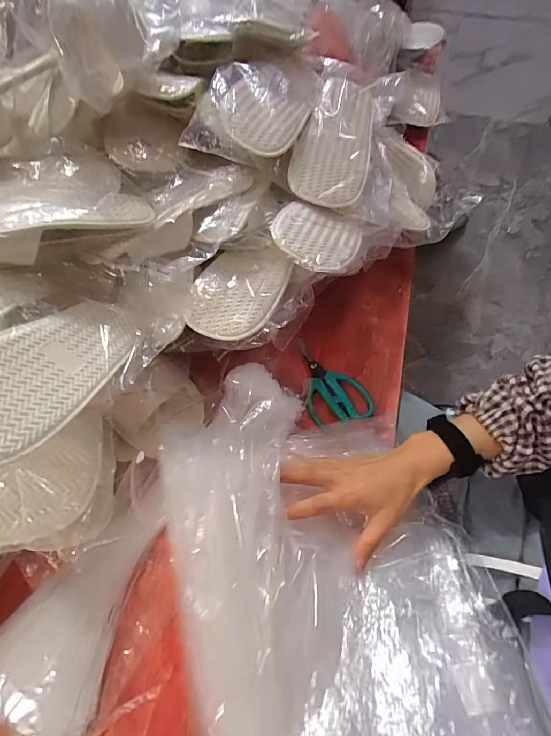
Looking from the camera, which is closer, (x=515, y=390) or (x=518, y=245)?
(x=515, y=390)

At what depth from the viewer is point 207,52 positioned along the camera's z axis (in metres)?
0.505

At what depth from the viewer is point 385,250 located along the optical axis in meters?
0.598

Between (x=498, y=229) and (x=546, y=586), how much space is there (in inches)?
59.22

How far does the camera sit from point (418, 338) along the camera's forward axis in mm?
1236

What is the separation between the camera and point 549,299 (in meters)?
1.311

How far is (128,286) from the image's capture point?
418mm

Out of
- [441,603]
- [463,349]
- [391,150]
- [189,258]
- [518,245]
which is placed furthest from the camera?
[518,245]

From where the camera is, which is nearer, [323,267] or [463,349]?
[323,267]

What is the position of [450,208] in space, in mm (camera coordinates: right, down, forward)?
(306, -278, 685)

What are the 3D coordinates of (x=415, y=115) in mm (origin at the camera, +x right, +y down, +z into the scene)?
(308, -555, 864)

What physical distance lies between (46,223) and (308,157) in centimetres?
30.3

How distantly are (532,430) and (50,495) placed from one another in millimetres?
463

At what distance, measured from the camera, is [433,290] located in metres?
1.327

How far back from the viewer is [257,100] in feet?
1.516

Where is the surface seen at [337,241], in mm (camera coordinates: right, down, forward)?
(70, -143, 445)

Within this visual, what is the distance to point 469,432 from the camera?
42.3 cm

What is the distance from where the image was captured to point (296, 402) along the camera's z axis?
51.1 centimetres

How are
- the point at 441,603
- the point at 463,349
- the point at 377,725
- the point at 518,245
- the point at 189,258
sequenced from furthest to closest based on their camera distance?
the point at 518,245 > the point at 463,349 > the point at 189,258 > the point at 441,603 > the point at 377,725

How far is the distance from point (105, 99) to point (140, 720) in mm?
621

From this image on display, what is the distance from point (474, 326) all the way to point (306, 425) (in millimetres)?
987

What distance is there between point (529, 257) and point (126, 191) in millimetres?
1500

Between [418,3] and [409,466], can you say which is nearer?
[409,466]
